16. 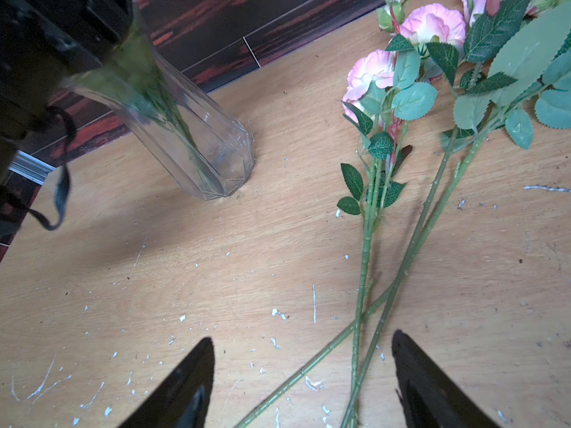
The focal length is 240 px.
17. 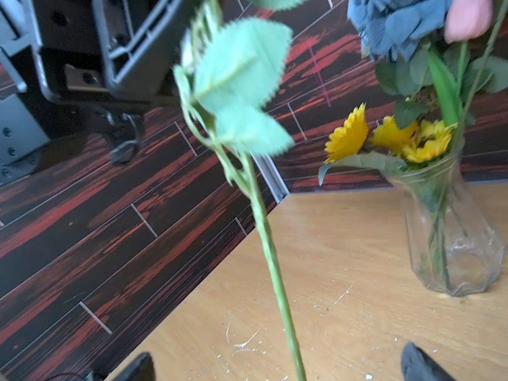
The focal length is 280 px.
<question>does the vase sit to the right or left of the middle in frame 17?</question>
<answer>right</answer>
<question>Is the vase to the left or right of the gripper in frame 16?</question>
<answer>left</answer>
